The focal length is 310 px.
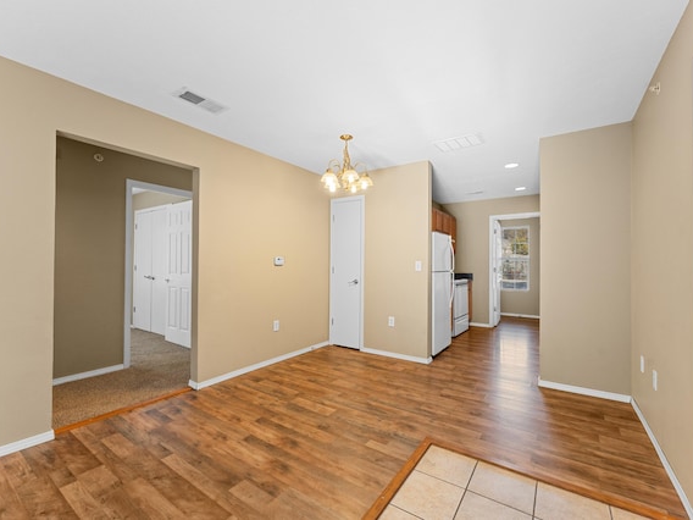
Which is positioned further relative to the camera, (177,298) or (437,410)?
(177,298)

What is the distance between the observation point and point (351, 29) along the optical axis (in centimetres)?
180

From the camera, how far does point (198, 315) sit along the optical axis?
321 centimetres

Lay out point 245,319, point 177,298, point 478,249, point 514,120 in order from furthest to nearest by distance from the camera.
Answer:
1. point 478,249
2. point 177,298
3. point 245,319
4. point 514,120

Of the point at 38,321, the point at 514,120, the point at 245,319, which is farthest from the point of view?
the point at 245,319

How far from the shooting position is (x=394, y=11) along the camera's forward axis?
1.66 m

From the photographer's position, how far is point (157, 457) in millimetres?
2082

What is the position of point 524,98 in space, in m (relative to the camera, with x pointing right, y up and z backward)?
(1.45, 1.32, -2.48)

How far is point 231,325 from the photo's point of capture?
3.51 metres

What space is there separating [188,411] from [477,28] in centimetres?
349

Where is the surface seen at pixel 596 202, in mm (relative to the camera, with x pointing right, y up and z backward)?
(2411, 558, -2910)

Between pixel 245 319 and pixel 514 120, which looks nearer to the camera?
pixel 514 120

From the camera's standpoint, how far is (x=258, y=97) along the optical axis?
258 cm

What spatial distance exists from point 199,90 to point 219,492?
277 centimetres

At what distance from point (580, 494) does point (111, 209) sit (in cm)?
490

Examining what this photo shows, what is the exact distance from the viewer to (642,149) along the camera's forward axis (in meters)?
2.44

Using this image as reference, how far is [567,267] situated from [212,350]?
12.2ft

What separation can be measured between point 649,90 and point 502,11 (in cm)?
152

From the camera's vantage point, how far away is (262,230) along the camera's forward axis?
153 inches

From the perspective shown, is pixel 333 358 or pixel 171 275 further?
pixel 171 275

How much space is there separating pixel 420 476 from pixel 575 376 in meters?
2.18

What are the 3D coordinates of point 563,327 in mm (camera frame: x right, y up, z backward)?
(2198, -686, -3066)

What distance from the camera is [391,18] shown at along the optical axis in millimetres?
1708
